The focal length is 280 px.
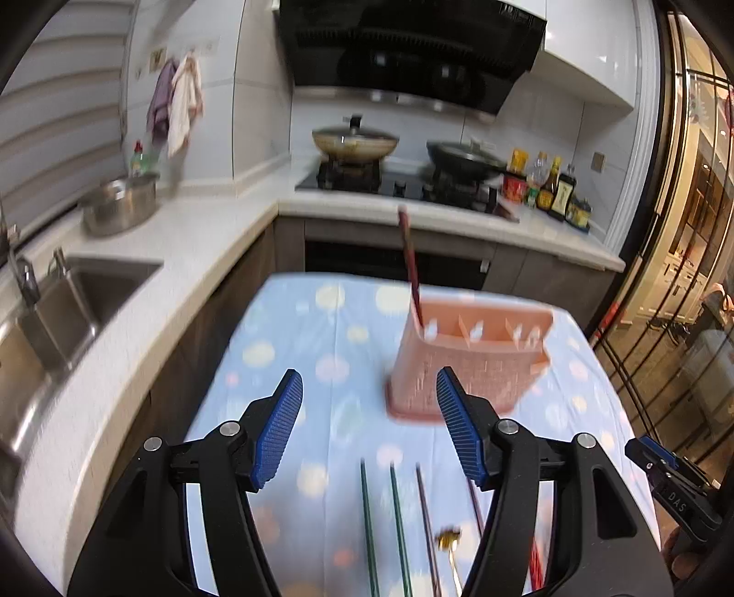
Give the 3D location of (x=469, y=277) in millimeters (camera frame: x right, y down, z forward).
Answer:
(335, -68, 888)

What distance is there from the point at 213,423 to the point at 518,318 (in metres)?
0.386

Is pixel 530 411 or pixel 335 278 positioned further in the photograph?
pixel 335 278

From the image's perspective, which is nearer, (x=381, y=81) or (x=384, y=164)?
(x=381, y=81)

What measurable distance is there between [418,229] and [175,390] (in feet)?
2.341

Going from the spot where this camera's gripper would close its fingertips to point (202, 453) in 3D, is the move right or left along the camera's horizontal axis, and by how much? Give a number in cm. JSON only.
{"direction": "left", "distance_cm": 4.6}

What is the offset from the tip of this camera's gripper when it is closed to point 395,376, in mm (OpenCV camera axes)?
(32, 56, 190)

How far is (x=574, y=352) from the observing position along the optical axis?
452 mm

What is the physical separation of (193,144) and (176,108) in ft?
0.454

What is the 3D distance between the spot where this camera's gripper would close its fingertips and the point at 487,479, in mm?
79

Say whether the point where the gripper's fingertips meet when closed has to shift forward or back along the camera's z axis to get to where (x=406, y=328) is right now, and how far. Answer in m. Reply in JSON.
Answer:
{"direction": "forward", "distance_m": 0.152}

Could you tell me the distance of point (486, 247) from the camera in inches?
32.02

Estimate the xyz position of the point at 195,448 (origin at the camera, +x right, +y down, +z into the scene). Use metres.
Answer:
(-0.054, 0.047, 0.067)

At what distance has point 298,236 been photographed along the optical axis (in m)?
0.815

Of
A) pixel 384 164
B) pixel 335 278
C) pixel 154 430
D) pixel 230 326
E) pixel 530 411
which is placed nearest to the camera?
pixel 154 430

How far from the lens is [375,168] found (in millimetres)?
1002

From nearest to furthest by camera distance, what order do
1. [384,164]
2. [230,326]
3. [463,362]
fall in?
[463,362], [230,326], [384,164]

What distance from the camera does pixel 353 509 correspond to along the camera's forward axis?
0.226 m

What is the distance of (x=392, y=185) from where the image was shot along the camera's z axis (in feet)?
3.142

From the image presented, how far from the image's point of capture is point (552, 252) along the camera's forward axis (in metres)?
0.789

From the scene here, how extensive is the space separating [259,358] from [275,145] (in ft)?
3.129

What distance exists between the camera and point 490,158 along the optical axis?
86.0cm

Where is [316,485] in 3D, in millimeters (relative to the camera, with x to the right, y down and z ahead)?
(-53, 194, 243)

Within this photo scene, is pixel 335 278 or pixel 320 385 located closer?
pixel 320 385

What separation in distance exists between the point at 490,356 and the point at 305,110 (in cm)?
127.5

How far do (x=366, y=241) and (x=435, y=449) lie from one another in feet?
2.085

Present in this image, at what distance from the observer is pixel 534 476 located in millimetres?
51
